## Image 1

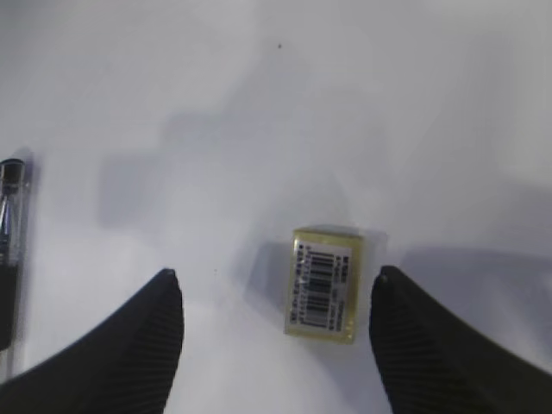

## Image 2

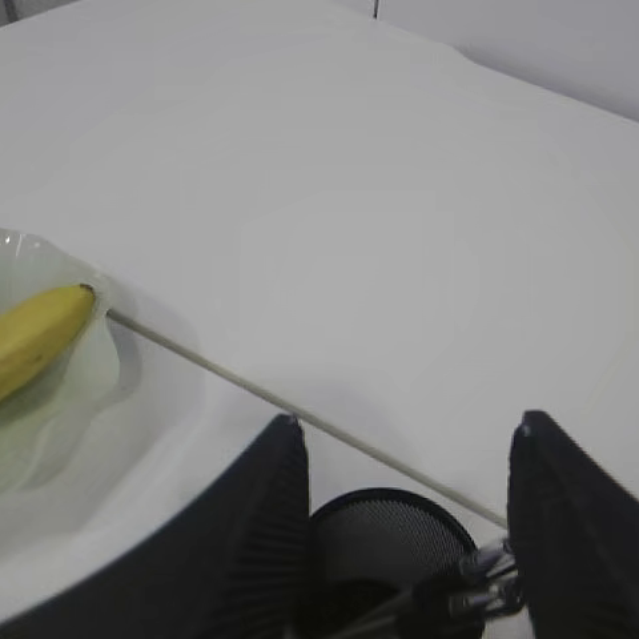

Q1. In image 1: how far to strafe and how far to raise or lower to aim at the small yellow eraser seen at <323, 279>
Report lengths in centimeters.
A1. right 1.4 cm, down 0.1 cm

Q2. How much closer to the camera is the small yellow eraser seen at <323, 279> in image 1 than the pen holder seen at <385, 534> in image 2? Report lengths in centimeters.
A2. 18.9 cm

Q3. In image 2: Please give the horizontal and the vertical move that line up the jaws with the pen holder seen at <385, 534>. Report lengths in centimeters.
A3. left 0.8 cm, down 16.0 cm

